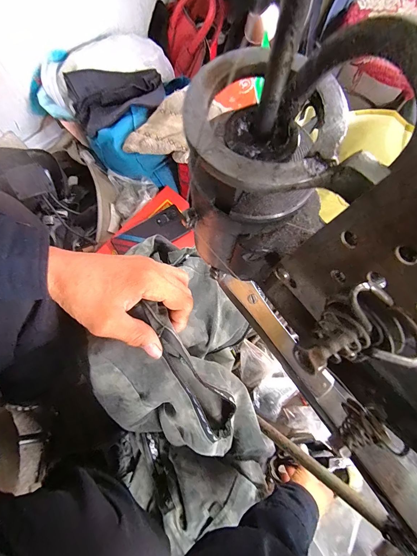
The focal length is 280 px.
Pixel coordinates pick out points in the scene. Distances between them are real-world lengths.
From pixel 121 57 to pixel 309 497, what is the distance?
0.87m

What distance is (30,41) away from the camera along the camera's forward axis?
1.855 ft

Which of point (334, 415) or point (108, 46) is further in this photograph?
point (108, 46)

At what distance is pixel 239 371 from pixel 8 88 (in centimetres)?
75.0

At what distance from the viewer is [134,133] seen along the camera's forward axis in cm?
54.6

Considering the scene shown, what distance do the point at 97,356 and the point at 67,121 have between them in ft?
1.75

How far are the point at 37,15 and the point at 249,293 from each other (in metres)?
0.73

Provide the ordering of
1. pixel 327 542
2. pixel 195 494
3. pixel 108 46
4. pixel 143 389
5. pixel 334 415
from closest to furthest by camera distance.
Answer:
1. pixel 334 415
2. pixel 143 389
3. pixel 195 494
4. pixel 327 542
5. pixel 108 46

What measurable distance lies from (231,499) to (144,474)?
173 mm

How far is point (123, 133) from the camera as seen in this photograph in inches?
22.19

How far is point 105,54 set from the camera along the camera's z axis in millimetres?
581

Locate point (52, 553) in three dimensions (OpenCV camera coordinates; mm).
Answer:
(-126, 222, 226)

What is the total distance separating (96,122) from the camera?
0.56 m

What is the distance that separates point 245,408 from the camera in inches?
16.28

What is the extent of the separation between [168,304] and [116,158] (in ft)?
1.48

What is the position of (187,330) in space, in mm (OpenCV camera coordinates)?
(-25, 63, 332)

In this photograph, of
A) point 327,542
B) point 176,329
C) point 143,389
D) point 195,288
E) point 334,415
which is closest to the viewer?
point 334,415

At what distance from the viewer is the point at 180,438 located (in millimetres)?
375

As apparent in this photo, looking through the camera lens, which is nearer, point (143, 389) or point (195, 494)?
point (143, 389)

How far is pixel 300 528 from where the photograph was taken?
36.7 cm

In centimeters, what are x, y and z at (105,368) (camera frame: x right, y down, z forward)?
(-11.8, 10.4, 32.2)

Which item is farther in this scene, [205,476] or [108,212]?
[108,212]

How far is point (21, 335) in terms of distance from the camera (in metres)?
0.36
